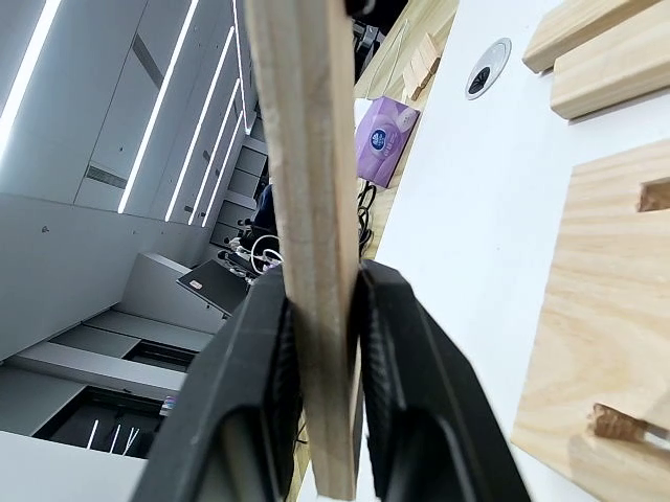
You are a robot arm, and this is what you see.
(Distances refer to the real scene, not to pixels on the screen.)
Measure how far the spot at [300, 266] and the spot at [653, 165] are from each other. It's about 160 mm.
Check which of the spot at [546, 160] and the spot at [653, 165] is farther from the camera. Farther: the spot at [546, 160]
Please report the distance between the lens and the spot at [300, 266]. Estimated at 63 mm.
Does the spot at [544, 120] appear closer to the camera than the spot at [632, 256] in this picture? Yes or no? no
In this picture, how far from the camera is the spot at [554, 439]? Estimated at 132 mm.
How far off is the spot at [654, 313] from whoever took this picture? Close to 114 mm.
